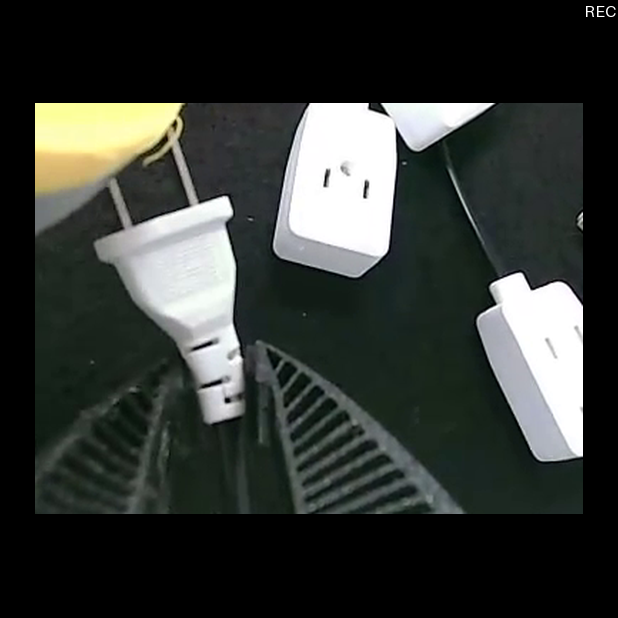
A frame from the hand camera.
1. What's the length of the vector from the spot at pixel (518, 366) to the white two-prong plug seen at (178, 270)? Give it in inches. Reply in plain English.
It's about 4.7 in.
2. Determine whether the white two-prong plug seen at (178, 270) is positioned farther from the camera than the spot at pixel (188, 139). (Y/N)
N
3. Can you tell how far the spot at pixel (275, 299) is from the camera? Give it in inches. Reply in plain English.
Roughly 7.4 in.
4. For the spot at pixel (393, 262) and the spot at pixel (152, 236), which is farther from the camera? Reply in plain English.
The spot at pixel (393, 262) is farther.
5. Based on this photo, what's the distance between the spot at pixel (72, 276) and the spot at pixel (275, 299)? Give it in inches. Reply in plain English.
Best guess: 2.2 in.
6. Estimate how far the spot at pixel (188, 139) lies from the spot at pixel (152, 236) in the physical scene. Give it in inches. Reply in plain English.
My estimate is 3.5 in.
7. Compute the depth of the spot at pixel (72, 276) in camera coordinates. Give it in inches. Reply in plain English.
Looks like 6.7 in.
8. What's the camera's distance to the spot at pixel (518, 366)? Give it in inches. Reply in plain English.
Roughly 7.6 in.
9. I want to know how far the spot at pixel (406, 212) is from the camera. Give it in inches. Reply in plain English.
About 8.2 in.
